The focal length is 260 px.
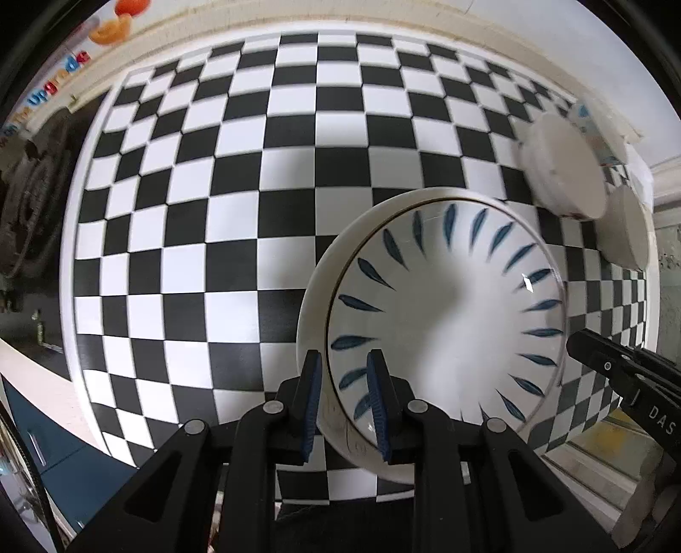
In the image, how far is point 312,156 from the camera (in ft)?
0.58

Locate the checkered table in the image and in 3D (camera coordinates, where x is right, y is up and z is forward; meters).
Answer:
(238,179), at (-0.079, 0.083, 0.175)

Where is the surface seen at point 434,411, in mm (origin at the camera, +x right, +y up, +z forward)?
(28, -38, 70)

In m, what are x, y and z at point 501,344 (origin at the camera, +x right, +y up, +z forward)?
(0.117, -0.041, 0.163)

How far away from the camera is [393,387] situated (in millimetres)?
84

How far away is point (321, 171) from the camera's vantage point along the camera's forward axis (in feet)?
0.59

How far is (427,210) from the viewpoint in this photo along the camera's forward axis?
0.15 meters

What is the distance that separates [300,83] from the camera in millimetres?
177

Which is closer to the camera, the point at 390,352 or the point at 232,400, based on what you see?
the point at 390,352

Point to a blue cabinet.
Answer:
(64, 468)

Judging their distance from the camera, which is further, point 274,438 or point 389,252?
point 389,252

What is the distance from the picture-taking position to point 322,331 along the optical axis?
0.426 ft

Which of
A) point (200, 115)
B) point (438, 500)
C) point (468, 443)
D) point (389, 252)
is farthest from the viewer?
point (200, 115)

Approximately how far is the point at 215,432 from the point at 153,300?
0.15 m

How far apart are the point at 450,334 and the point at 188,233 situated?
8.05 inches

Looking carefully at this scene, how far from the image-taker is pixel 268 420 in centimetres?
7.0

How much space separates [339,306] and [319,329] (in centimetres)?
1.6

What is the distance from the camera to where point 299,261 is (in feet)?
0.59

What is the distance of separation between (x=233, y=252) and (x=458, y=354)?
6.79 inches
